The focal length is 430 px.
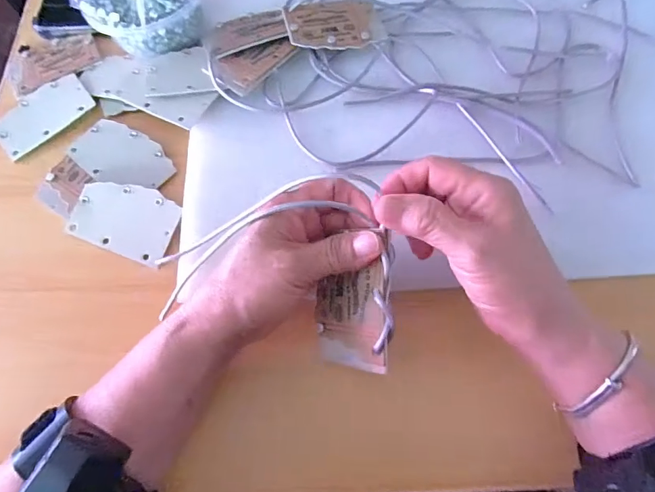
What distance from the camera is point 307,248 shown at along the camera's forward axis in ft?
0.802

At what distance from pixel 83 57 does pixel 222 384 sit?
33.6 centimetres

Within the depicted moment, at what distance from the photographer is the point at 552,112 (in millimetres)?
343

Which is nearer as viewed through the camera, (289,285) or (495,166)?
(289,285)

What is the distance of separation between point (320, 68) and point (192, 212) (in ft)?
0.548

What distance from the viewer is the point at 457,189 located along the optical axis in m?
0.237

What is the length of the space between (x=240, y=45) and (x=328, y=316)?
25.6cm

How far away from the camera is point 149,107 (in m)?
0.364

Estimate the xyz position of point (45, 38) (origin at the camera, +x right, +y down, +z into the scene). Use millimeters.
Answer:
(-277, -203, 419)

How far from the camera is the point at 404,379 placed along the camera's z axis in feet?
1.065

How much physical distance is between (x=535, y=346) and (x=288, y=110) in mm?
256

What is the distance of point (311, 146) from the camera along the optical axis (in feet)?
1.136

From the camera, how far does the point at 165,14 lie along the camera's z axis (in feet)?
1.182

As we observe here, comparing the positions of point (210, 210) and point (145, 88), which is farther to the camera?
point (145, 88)

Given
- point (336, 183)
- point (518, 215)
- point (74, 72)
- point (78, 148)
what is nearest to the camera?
point (518, 215)

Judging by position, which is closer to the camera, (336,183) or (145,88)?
(336,183)

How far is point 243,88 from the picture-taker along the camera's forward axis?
35.9cm

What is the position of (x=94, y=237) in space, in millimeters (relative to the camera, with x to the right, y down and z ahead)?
(-184, -7, 337)

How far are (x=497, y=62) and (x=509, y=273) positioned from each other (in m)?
0.233

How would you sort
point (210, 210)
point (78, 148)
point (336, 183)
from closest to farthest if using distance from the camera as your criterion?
1. point (336, 183)
2. point (210, 210)
3. point (78, 148)

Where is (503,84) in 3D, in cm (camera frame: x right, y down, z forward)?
(14.7, -13.5, 35.2)

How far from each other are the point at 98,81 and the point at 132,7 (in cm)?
7.3

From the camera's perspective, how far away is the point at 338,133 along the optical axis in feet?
1.151
